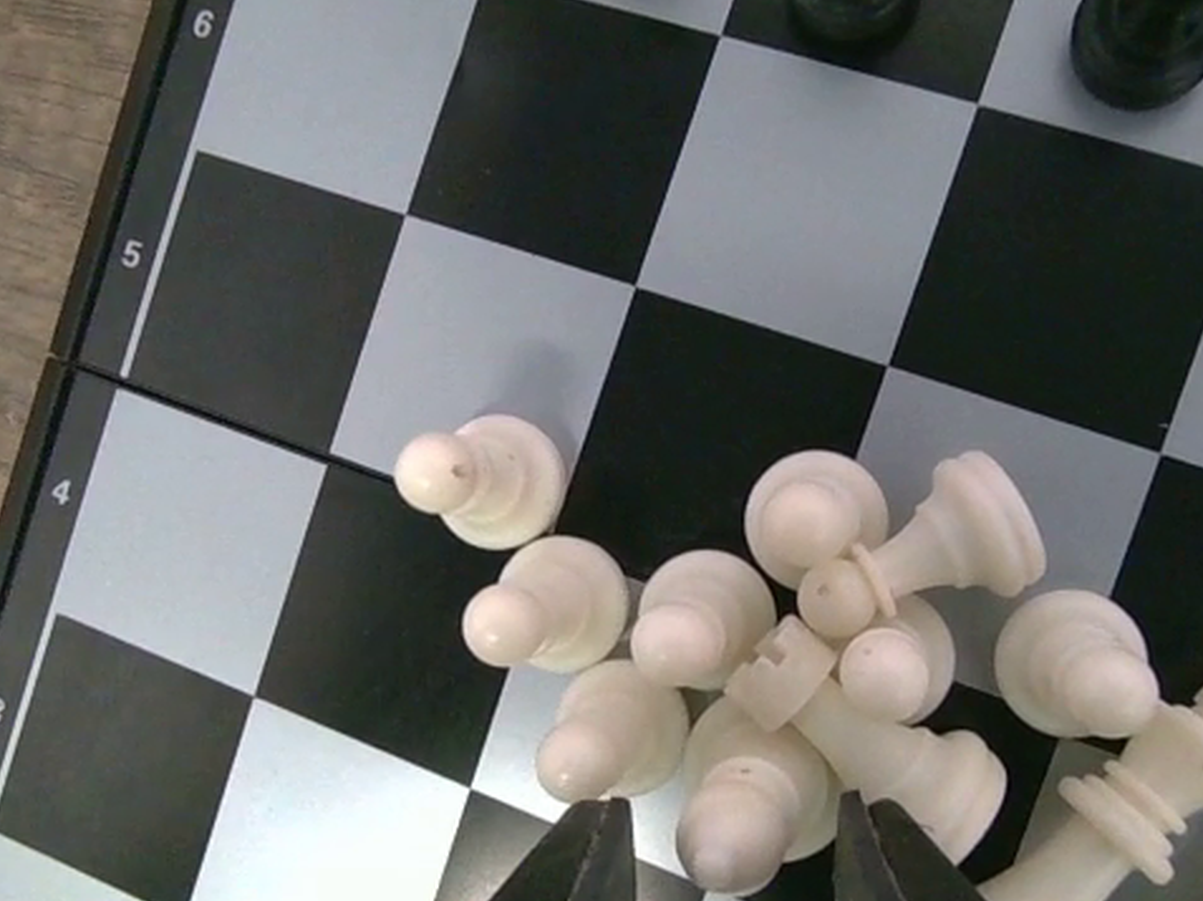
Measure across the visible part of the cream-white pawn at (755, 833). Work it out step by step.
True size: about 1.7 cm
Endpoints: (750, 891), (766, 733)
Size in pixels = sqrt((766 - 750)^2 + (891 - 733)^2) = 159 px
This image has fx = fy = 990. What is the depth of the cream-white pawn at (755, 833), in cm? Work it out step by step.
Distance from the camera = focal length * true size / size in pixels = 990 * 1.7 / 159 = 10.6 cm
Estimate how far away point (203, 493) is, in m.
0.13
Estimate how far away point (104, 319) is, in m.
0.13
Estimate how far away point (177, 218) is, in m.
0.13
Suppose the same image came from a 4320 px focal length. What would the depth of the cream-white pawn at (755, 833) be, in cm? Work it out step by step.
Distance from the camera = focal length * true size / size in pixels = 4320 * 1.7 / 159 = 46.2 cm
